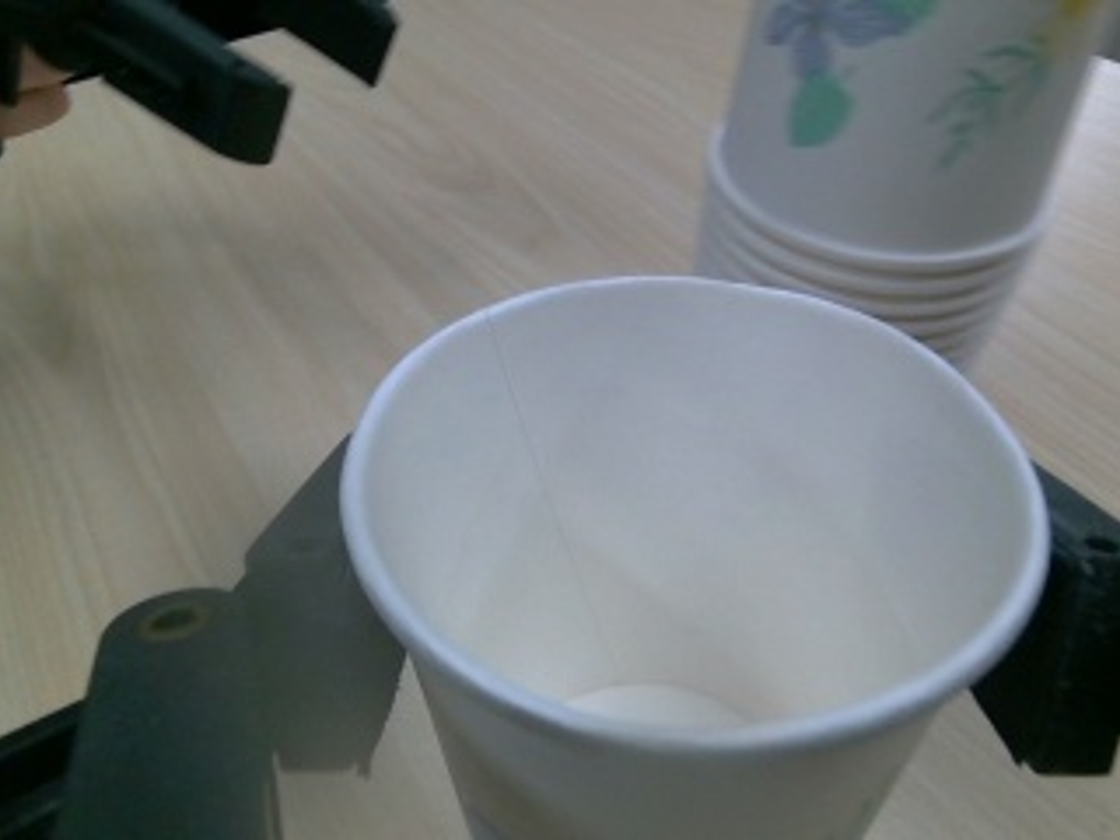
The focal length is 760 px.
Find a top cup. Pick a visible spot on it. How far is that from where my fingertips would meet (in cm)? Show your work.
Where the fingertips would meet: pixel (653, 478), depth ≈ 11.2 cm
Top cup: pixel (908, 96), depth ≈ 12.5 cm
Ahead = object depth - fingertip depth = 12.5 - 11.2 = 1.3 cm
Right of the fingertips ≈ 4.3 cm
Down from the fingertips ≈ -6.2 cm
Distance = √(ahead² + right² + down²) = √(1.3² + 4.3² + (-6.2)²) = 7.7 cm
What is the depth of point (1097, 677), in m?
0.070
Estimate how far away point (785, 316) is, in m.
0.091
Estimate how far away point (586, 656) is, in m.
0.119
